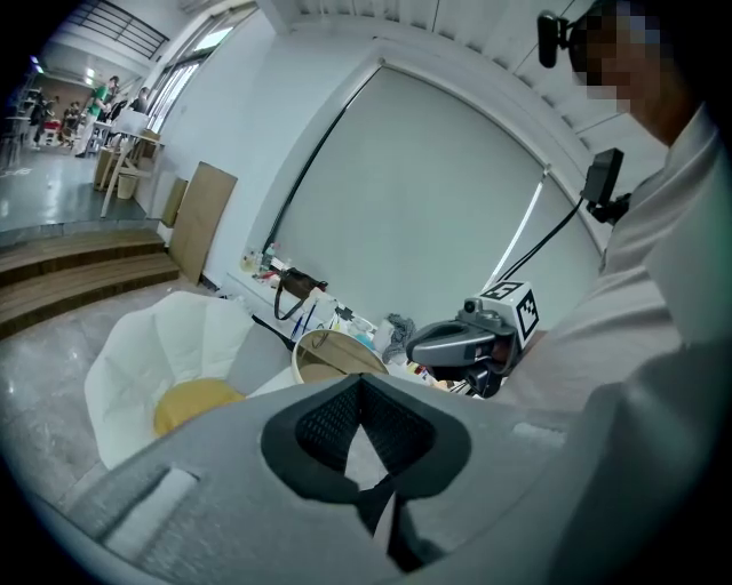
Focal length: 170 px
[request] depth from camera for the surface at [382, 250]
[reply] 1.306 m
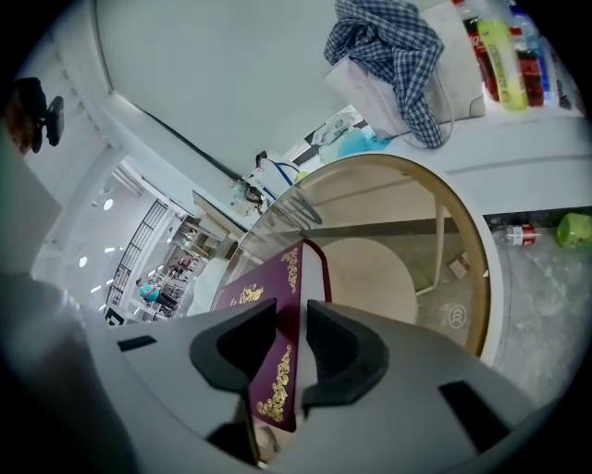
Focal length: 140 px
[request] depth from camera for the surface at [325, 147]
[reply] 0.452 m
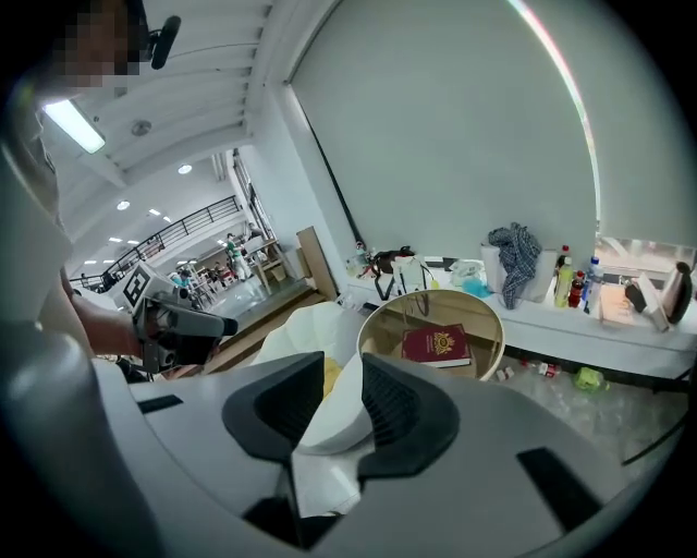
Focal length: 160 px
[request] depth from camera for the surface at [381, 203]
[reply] 1.240 m
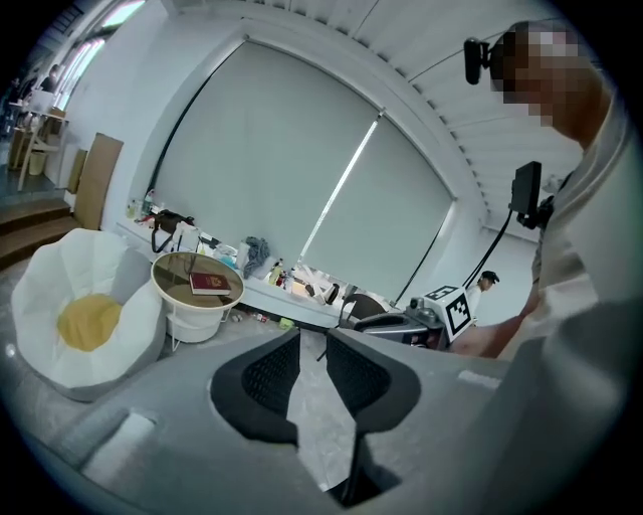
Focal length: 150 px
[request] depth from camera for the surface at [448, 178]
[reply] 1.708 m
